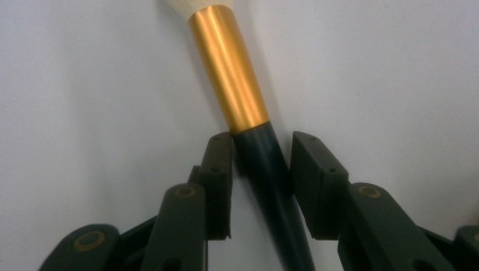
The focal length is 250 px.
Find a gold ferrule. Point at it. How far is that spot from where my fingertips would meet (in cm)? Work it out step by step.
Where the fingertips would meet: pixel (258, 154), depth ≈ 11.2 cm
Gold ferrule: pixel (218, 38), depth ≈ 8.2 cm
Forward = object depth - fingertip depth = 8.2 - 11.2 = -3.0 cm
Right of the fingertips ≈ -1.6 cm
Down from the fingertips ≈ -4.1 cm
Distance = √(forward² + right² + down²) = √((-3.0)² + (-1.6)² + (-4.1)²) = 5.3 cm
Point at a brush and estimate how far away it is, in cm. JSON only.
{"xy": [208, 15], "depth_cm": 8.2}
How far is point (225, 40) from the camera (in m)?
0.083
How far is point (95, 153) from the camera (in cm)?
11.0
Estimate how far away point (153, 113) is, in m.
0.109
